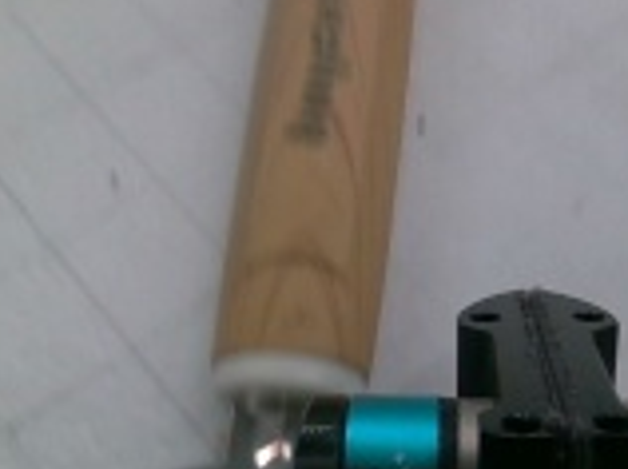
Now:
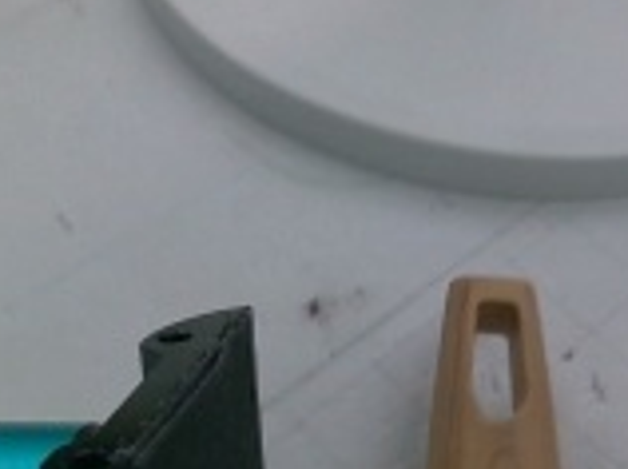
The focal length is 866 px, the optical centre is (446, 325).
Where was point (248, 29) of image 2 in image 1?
out of view
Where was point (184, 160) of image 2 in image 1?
out of view
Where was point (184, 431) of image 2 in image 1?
on the gripper
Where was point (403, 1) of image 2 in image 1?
out of view
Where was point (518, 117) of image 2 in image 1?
out of view
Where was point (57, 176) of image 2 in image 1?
out of view
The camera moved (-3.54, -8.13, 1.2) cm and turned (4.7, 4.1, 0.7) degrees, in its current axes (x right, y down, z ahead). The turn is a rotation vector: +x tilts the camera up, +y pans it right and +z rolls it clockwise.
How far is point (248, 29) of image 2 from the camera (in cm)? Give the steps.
In image 1: out of view, so can't triangulate
Depth by eye ≈ 20.9 cm
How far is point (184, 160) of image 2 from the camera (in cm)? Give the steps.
In image 1: out of view, so can't triangulate
Depth by eye ≈ 19.8 cm
